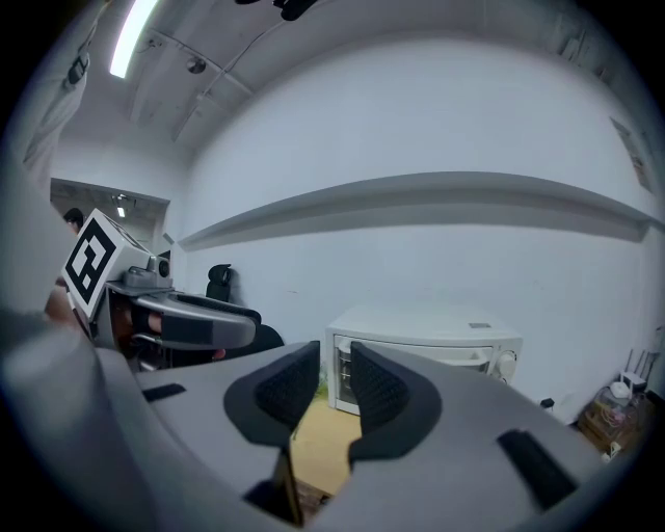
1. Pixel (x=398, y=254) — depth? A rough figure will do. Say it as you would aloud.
sixty-nine centimetres
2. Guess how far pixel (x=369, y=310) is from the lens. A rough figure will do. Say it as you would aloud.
forty-eight centimetres
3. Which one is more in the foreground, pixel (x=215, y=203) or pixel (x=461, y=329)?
pixel (x=461, y=329)
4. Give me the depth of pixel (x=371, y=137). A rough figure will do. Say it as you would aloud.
fifty-eight centimetres
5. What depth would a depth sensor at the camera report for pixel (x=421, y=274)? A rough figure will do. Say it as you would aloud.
sixty-four centimetres
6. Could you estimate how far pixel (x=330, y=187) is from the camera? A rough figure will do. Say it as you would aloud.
sixty-five centimetres
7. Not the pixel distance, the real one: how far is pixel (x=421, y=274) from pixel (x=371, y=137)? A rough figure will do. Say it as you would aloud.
sixty-five centimetres
